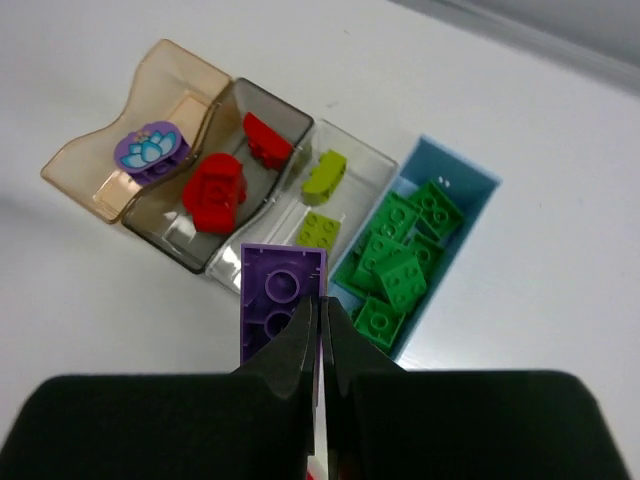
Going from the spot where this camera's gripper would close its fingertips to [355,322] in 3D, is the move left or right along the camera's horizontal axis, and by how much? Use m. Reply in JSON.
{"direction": "right", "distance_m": 0.025}

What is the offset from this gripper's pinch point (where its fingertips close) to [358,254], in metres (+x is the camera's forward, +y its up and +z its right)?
(0.180, 0.014, 0.029)

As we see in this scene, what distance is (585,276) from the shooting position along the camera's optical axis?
0.364 metres

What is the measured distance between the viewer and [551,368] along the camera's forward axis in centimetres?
34.3

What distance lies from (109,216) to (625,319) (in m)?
0.457

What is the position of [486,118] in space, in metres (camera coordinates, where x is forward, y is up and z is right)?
(0.404, 0.131, 0.165)

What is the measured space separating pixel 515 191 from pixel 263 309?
0.322 m

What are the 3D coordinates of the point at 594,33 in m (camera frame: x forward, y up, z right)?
(0.428, 0.233, 0.294)

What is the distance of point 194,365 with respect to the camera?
340mm

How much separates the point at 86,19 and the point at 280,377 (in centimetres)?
51.8

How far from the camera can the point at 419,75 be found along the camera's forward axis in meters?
0.416

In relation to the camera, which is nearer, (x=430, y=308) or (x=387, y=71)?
(x=430, y=308)

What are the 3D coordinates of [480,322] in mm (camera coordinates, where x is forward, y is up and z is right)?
(352, -70, 138)

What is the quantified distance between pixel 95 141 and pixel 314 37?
24.8 cm

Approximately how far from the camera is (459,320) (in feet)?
1.155

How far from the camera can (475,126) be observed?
402mm

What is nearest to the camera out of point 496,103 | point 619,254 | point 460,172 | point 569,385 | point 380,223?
point 569,385

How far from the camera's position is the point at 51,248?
0.364 meters

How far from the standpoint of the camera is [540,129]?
0.402 m

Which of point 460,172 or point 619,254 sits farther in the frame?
point 619,254

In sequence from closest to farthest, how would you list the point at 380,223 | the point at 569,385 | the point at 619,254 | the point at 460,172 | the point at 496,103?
the point at 569,385 < the point at 460,172 < the point at 380,223 < the point at 619,254 < the point at 496,103

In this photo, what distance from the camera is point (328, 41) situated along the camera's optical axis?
42.6 cm

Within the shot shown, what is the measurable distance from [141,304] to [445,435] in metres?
0.369

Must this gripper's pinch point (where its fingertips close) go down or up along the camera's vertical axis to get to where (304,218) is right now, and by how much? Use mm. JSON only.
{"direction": "up", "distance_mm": 47}

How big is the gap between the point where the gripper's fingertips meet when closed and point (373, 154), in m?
0.203

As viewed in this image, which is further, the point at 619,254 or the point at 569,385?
the point at 619,254

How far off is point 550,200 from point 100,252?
0.434m
